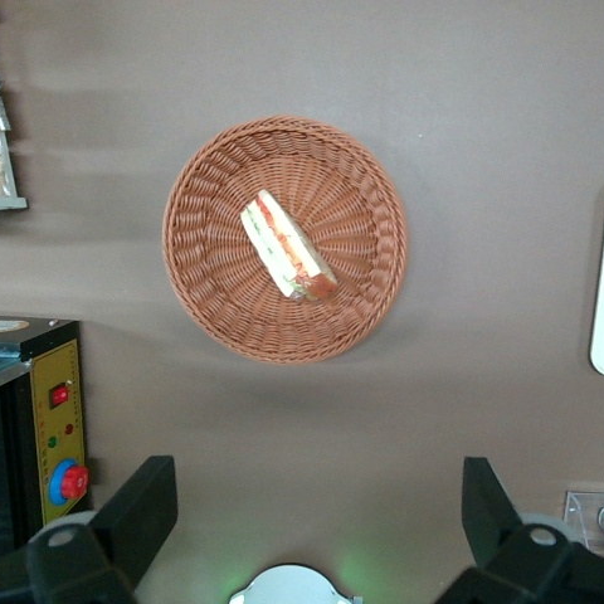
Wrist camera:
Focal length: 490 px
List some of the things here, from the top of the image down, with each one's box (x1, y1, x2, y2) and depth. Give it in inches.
1. round wicker basket: [164, 116, 406, 364], 23.9 in
2. wrapped sandwich: [240, 190, 337, 301], 20.7 in

